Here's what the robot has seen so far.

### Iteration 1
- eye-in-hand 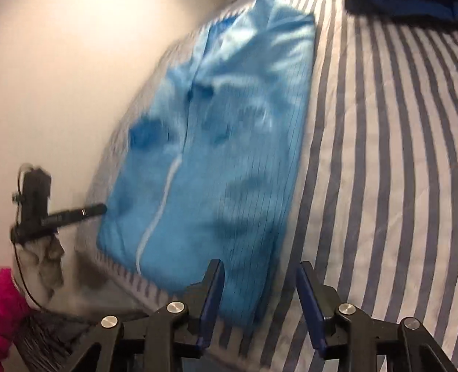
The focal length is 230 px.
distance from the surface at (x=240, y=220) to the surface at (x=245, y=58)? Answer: Best guess: 23.1 cm.

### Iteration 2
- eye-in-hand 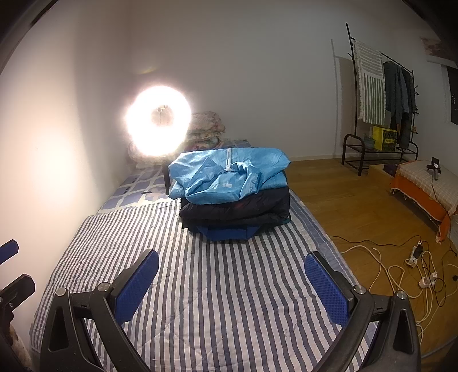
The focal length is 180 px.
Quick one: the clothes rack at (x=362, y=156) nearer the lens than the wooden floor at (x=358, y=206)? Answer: nope
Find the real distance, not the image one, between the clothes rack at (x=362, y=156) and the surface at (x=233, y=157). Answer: 155.5 cm or so.
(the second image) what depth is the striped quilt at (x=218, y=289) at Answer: 36.8 cm or so.
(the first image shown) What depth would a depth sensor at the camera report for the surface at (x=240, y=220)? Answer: The camera is 18.1 cm from the surface at (x=240, y=220).
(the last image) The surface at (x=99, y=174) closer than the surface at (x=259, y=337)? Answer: nope
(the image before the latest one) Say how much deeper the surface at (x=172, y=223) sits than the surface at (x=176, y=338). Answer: Just about 17.4 cm.
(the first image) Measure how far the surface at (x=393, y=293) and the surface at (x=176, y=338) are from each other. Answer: Roughly 13.8 cm in a straight line.
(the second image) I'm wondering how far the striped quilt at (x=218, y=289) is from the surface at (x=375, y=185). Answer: Somewhere around 167.2 cm.
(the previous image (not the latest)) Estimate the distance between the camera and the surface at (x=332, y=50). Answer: It's about 24.5 cm away.
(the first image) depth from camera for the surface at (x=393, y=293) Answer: Around 10.9 cm.
